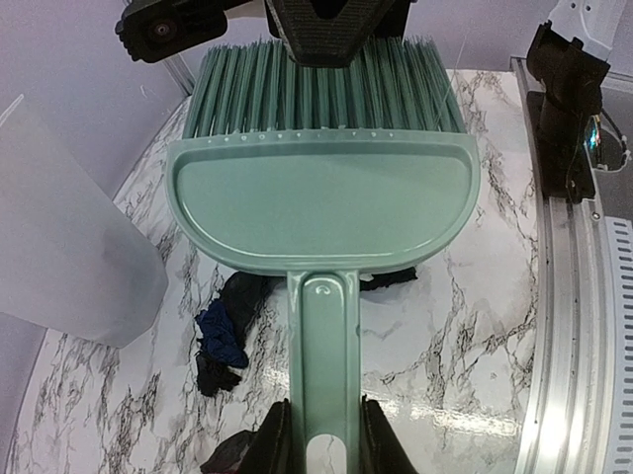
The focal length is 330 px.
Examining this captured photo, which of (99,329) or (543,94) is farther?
(543,94)

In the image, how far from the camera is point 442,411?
0.813 ft

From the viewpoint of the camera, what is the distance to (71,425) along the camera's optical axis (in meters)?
0.338

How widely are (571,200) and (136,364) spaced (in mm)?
558

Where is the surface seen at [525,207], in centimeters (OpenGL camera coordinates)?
(22.2, 3.9, -31.8)

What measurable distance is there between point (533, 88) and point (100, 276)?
2.086ft

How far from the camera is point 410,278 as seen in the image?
318 mm

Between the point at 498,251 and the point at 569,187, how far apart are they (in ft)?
0.414

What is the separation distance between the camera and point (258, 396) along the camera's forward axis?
0.301 metres

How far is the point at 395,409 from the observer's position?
261 millimetres

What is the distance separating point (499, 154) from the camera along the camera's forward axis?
36.4 cm

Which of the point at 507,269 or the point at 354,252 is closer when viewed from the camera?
the point at 354,252

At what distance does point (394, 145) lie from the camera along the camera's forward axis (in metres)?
0.114

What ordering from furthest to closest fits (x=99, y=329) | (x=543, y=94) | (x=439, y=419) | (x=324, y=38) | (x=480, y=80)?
(x=480, y=80) → (x=543, y=94) → (x=99, y=329) → (x=439, y=419) → (x=324, y=38)

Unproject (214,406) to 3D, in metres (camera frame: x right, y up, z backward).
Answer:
(-0.113, -0.170, -0.308)

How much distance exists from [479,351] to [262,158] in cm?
25.2

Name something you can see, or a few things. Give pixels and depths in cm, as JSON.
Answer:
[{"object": "pale green hand brush", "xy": [321, 193], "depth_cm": 11.1}]

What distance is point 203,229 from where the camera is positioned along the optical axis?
10.8cm
